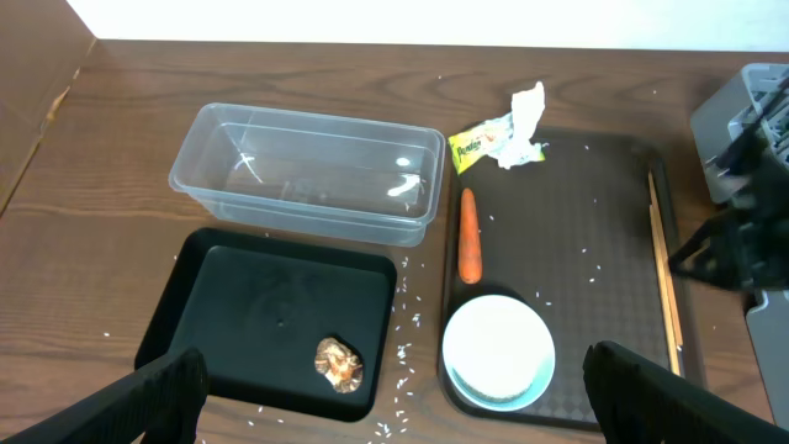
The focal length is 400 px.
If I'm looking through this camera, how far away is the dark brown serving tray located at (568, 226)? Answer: 21.3 in
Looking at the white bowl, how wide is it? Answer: 4.7 in
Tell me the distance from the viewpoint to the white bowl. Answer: 18.0 in
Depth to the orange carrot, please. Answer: 19.7 in
